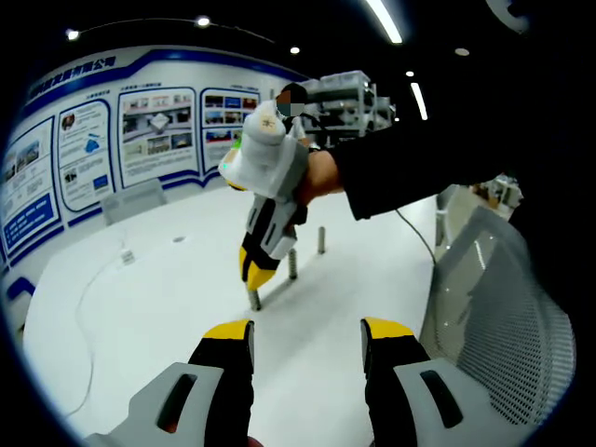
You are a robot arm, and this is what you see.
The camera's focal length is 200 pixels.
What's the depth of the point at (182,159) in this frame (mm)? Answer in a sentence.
The range from the camera to the point at (182,159) is 1815 mm.
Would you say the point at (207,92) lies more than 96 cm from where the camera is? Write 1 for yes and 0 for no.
1
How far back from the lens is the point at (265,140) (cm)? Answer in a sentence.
The point at (265,140) has a depth from the camera of 14.4 cm.
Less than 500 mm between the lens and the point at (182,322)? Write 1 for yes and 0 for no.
1
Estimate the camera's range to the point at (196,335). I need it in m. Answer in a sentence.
Measured from the camera, the point at (196,335) is 0.214 m away.
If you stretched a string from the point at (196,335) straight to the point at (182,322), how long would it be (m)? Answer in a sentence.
Measured point to point, the point at (196,335) and the point at (182,322) are 0.040 m apart.
